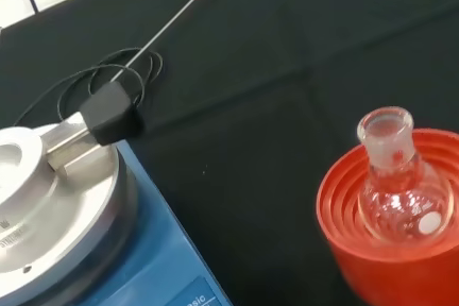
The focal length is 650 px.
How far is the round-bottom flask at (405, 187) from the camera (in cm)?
33.7
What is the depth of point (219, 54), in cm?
59.7
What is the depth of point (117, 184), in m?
0.372
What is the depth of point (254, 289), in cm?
39.6
